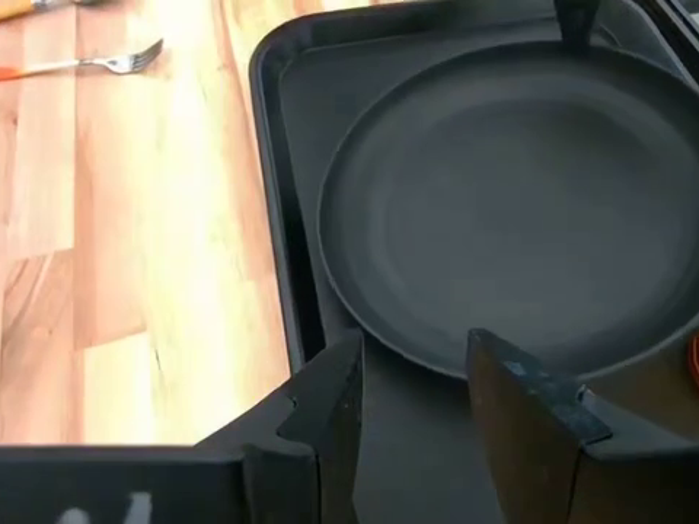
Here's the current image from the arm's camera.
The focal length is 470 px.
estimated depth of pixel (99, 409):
11.4 inches
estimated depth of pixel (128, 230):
13.7 inches
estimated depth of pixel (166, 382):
11.6 inches
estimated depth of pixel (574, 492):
2.3 inches
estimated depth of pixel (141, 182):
14.4 inches
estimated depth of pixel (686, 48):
15.4 inches
